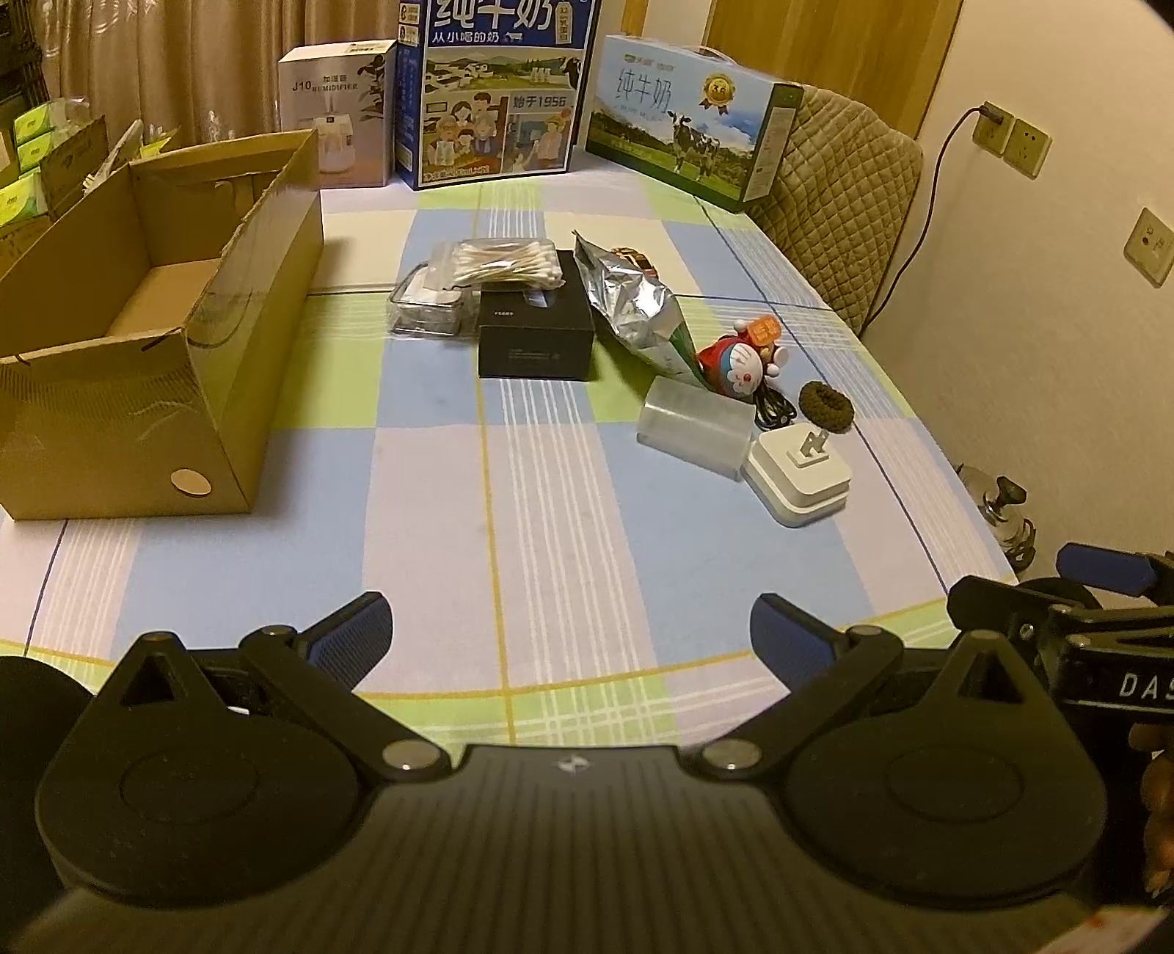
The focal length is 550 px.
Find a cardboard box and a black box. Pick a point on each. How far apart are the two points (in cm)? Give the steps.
Cardboard box: at (152, 312), depth: about 38.5 cm
Black box: at (536, 332), depth: about 36.4 cm
Difference across the image: about 36.9 cm
Depth difference = 38.5 - 36.4 = 2.1 cm
Distance = sqrt(difference across the image^2 + depth difference^2) = sqrt(36.9^2 + 2.1^2) = 37.0 cm
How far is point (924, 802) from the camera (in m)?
0.043
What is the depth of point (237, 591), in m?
0.247
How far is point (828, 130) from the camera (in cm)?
75.2
